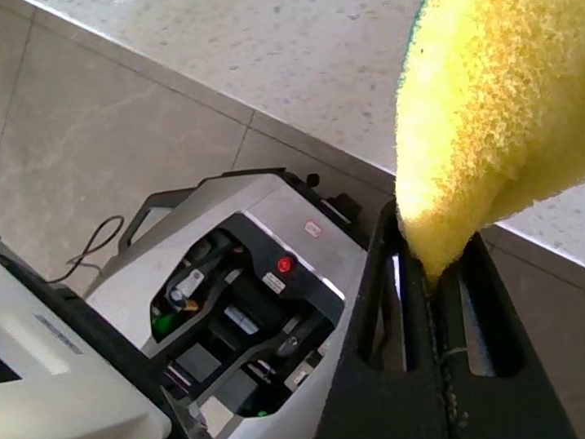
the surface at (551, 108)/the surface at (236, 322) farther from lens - the surface at (236, 322)
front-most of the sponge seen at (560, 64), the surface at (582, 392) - the sponge seen at (560, 64)
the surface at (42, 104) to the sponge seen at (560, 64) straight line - 163.7 centimetres
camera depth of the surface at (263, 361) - 118.5 centimetres
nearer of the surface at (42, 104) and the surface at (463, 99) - the surface at (463, 99)
